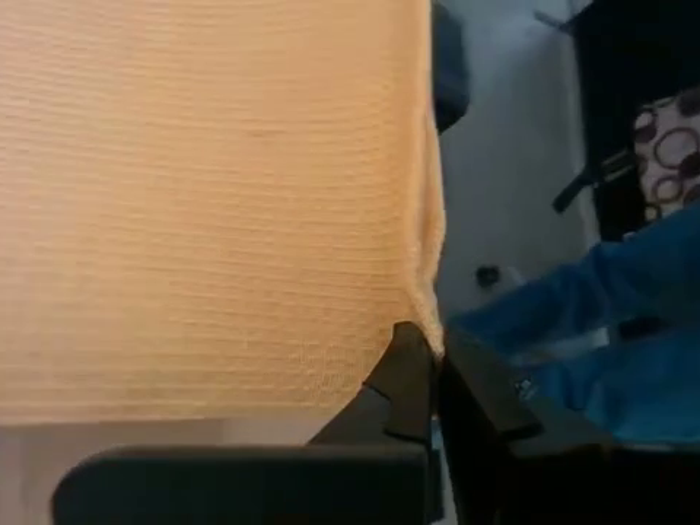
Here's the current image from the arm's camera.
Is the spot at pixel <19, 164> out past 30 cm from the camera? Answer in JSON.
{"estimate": false}

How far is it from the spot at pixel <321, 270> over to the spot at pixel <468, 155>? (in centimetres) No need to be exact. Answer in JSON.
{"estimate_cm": 141}

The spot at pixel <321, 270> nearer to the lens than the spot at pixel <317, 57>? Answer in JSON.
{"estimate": true}

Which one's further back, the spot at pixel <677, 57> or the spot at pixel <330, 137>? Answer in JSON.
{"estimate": "spot at pixel <677, 57>"}

